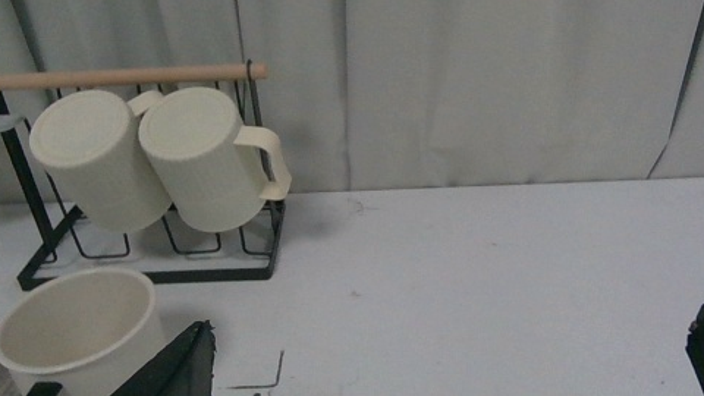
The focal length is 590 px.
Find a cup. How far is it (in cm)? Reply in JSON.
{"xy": [201, 150], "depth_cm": 41.7}
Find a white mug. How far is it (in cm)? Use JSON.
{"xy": [84, 332], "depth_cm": 40.4}
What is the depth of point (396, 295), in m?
0.50
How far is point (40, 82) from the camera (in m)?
0.48
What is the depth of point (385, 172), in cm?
63.0
